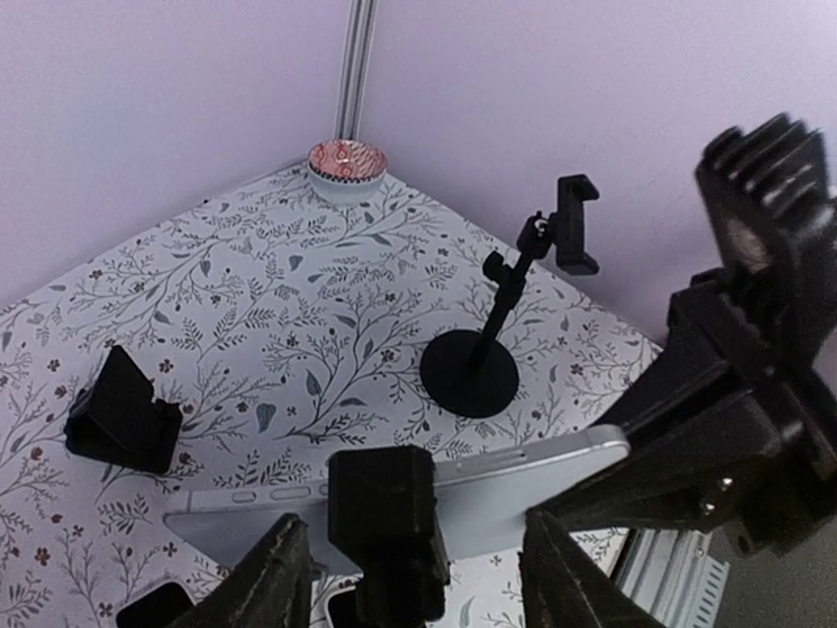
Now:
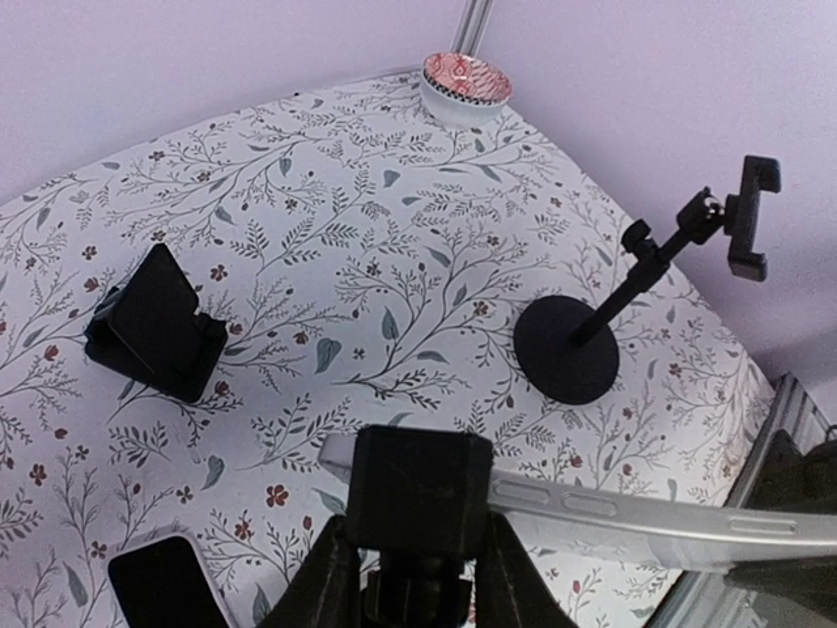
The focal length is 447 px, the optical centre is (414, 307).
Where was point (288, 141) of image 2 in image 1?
[204, 246]
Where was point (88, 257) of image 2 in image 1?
[53, 369]
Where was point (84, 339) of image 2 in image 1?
[63, 437]
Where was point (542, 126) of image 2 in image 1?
[423, 187]
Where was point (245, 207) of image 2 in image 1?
[178, 308]
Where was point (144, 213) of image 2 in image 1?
[94, 326]
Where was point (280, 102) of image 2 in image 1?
[193, 211]
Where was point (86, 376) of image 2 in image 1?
[70, 467]
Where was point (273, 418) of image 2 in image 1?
[231, 474]
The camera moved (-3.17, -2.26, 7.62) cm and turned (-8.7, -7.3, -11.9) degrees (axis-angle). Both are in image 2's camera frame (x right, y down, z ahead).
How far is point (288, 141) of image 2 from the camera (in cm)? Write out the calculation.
Same point in image 1: (204, 246)
Lens distortion: too large to triangulate
Depth ≈ 48.4 cm
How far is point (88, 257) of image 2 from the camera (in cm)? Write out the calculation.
Same point in image 1: (53, 369)
Lens distortion: too large to triangulate
Depth ≈ 34.8 cm
